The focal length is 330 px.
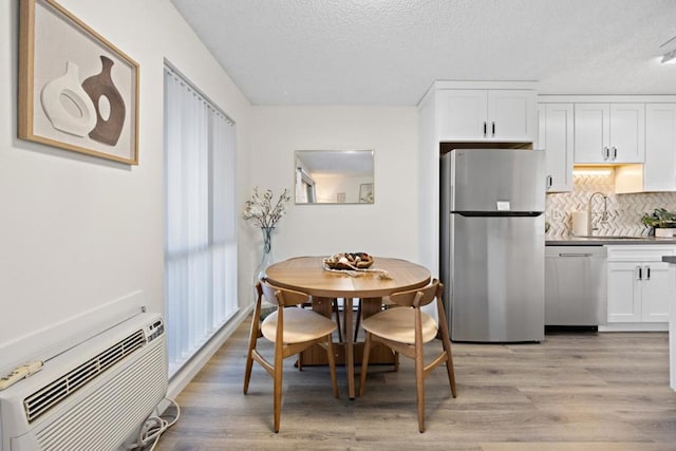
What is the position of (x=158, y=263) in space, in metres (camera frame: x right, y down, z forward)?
(-1.04, 0.22, 1.92)

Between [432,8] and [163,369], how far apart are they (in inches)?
102

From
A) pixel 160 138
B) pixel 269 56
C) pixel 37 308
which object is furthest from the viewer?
pixel 269 56

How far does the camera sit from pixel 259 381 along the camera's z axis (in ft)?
7.53

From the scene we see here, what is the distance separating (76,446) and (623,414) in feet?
8.85

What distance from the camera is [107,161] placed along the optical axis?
4.98 ft

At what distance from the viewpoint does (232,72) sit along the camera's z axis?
118 inches

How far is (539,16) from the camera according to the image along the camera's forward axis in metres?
2.15

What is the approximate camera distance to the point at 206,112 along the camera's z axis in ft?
8.77

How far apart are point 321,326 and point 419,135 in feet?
8.92

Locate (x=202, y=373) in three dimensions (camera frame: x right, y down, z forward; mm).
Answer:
(-990, 1079, 2416)

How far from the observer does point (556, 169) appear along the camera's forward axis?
345 cm

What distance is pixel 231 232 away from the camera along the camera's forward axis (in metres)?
3.31

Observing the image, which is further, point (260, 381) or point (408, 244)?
point (408, 244)

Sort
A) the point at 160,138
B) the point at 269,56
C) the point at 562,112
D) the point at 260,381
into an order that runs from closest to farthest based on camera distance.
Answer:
the point at 160,138, the point at 260,381, the point at 269,56, the point at 562,112

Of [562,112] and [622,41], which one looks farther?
[562,112]

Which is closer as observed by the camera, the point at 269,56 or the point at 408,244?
the point at 269,56

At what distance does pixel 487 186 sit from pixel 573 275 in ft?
4.17

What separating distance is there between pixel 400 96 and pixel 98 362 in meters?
3.43

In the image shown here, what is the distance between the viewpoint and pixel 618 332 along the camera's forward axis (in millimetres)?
3271

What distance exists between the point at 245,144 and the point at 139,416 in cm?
290

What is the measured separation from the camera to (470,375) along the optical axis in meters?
2.40

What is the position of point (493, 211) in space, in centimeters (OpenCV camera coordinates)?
(139, -12, 295)
